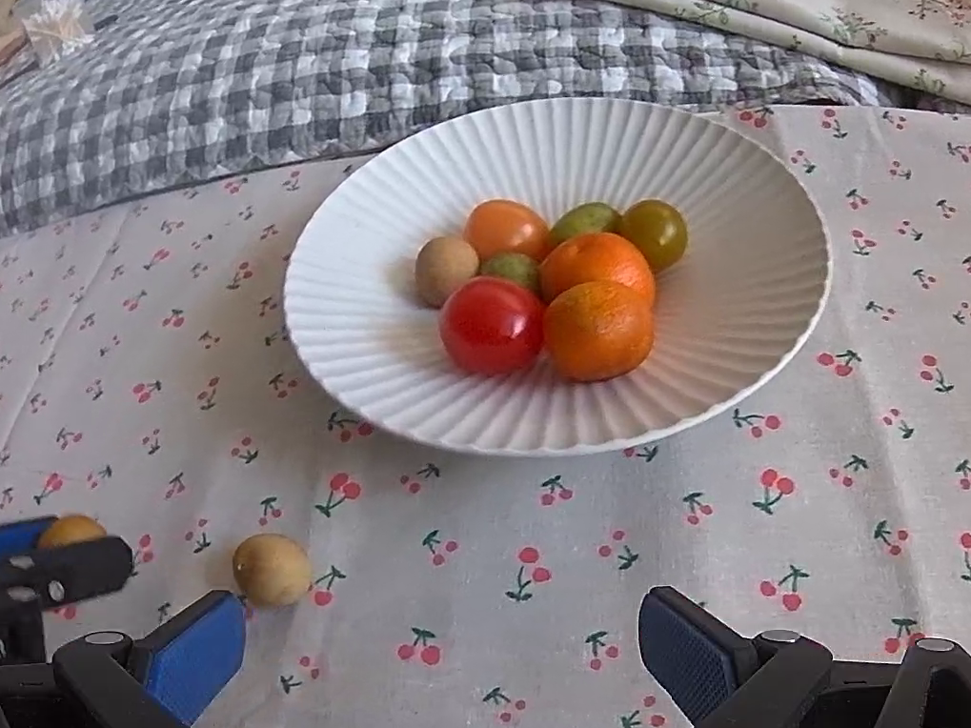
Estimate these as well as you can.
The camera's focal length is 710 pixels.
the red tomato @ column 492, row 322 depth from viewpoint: 24.2 cm.
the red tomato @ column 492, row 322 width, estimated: 3.7 cm.
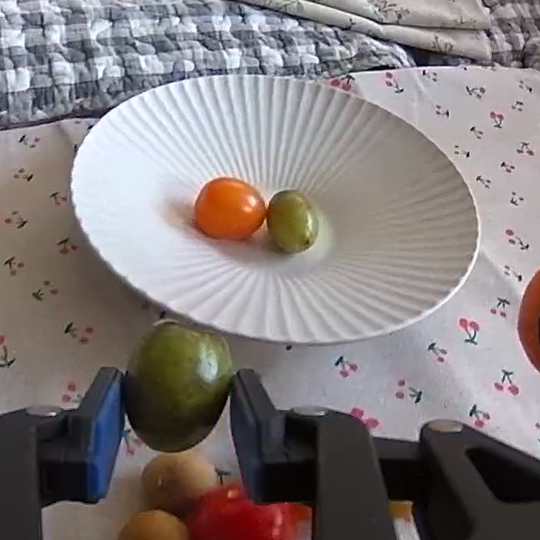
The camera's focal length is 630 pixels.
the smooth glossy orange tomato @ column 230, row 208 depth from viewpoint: 32.5 cm.
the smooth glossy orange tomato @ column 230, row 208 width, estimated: 3.8 cm.
